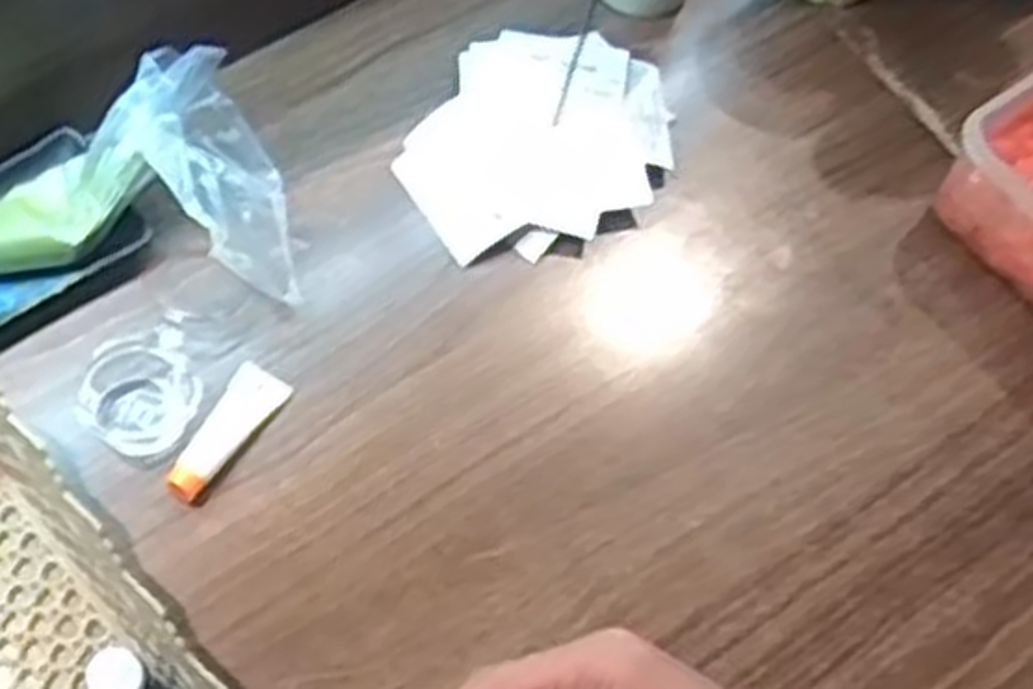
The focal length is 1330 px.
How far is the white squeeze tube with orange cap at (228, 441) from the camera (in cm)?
69.7
